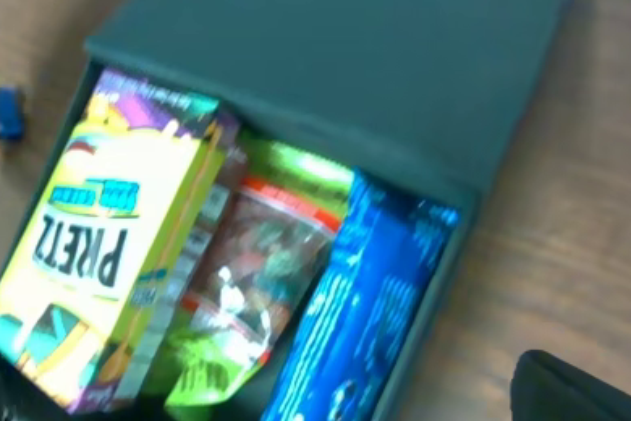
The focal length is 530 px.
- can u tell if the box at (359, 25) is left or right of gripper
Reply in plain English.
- From the hand's current position, the box at (359, 25) is to the right.
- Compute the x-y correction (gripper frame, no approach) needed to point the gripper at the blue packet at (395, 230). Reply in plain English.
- The in-plane displacement from the gripper axis to the blue packet at (395, 230) amounts to 66 mm to the right and 41 mm down.
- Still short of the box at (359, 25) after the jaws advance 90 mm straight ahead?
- Yes.
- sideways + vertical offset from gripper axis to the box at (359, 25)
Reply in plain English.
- The in-plane displacement from the gripper axis to the box at (359, 25) amounts to 50 mm to the right and 44 mm up.
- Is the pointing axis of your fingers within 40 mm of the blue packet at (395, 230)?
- No.
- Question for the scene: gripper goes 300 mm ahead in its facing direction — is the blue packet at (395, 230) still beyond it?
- No.
